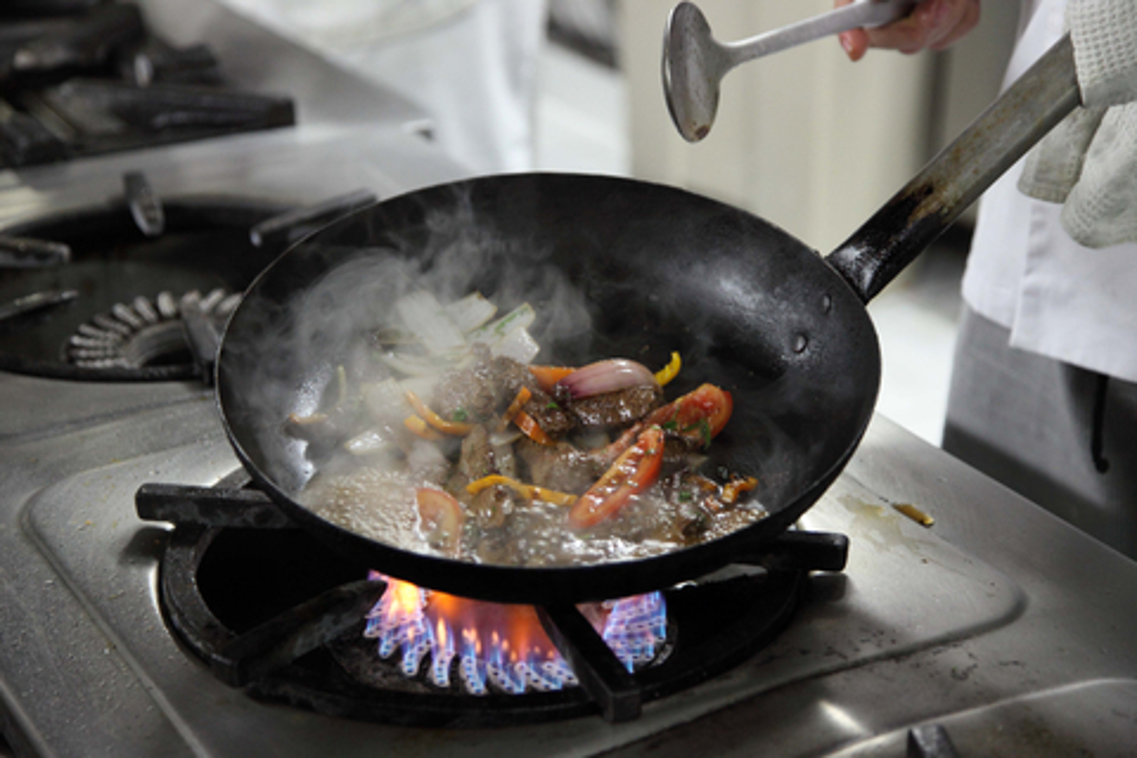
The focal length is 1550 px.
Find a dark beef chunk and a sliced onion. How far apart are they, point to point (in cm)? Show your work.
Dark beef chunk: at (617, 406), depth ≈ 80.7 cm
Sliced onion: at (607, 377), depth ≈ 81.1 cm
Difference across the image ≈ 1.6 cm
Depth difference = 81.1 − 80.7 = 0.4 cm
Distance = √(difference across the image² + depth difference²) = √(1.6² + 0.4²) = 1.6 cm
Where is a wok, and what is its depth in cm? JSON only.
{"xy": [631, 311], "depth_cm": 86.6}
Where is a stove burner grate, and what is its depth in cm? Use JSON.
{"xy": [342, 673], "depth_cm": 67.6}
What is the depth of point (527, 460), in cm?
80.1
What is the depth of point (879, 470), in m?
0.786
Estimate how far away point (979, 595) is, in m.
0.701
